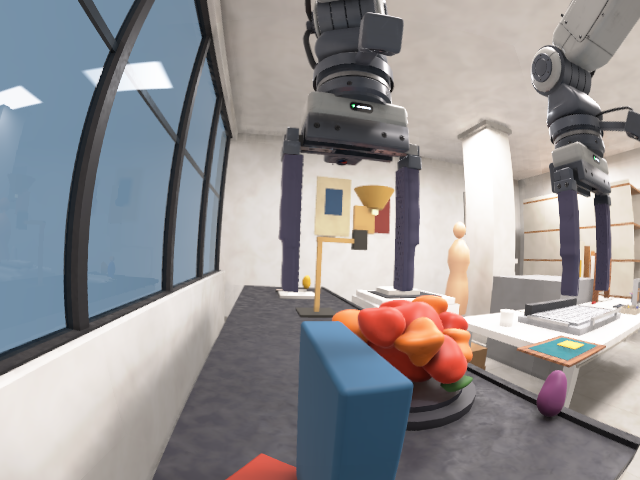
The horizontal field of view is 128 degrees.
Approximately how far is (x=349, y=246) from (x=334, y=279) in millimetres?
616

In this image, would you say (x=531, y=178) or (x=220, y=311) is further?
(x=531, y=178)

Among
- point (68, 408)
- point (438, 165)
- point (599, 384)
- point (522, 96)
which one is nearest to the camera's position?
point (68, 408)

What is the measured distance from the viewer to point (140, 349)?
3.630 feet

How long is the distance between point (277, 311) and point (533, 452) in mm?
1602

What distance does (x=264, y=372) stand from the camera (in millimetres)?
818

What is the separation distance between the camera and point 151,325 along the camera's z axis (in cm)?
127.5

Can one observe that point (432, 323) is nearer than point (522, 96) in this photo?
Yes

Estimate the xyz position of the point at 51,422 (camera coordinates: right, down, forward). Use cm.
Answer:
(-70.4, 47.8, 40.2)

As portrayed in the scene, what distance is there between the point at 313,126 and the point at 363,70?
6.2 centimetres

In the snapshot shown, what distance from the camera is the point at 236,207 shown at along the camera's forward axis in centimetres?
452.6

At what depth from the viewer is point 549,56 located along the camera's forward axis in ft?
0.665

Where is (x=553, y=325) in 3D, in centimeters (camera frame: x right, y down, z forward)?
(149.6, 54.8, 135.7)

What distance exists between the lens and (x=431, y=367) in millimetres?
570

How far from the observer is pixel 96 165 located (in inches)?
31.45

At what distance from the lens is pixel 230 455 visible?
402 mm

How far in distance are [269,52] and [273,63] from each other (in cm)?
19.8

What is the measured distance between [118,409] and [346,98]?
127.4 centimetres

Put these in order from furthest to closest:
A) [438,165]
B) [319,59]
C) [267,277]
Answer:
[438,165], [267,277], [319,59]

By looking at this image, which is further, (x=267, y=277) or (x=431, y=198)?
(x=431, y=198)

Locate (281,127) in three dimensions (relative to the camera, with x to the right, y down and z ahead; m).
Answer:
(-0.621, -1.813, 4.365)

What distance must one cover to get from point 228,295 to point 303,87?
129.85 inches

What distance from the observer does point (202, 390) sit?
0.643 m
